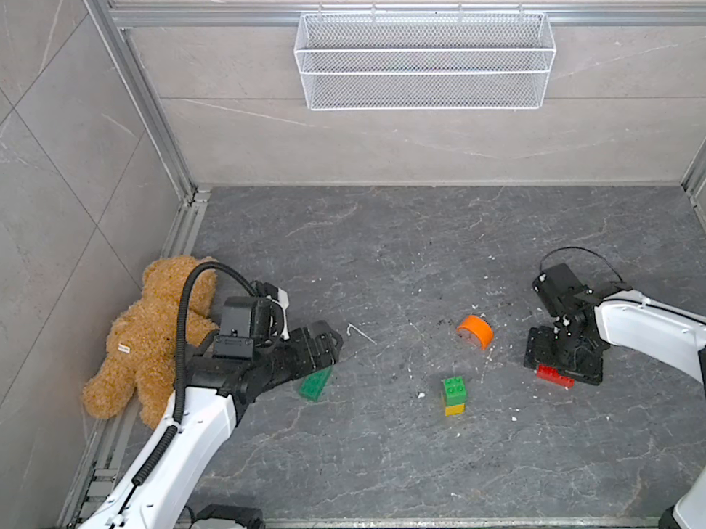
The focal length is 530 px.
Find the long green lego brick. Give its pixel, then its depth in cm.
(312, 386), 90.8 cm
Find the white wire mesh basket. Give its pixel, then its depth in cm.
(342, 70), 95.5 cm
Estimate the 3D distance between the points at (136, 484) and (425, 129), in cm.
85.5
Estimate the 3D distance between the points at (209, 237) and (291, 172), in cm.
23.8
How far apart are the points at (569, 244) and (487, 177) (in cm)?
25.2
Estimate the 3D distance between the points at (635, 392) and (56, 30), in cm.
111.9
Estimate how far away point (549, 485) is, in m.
0.823
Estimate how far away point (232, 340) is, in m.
0.648
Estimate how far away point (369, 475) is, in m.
0.835
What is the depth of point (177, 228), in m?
1.226
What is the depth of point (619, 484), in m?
0.826
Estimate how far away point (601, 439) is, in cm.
86.9
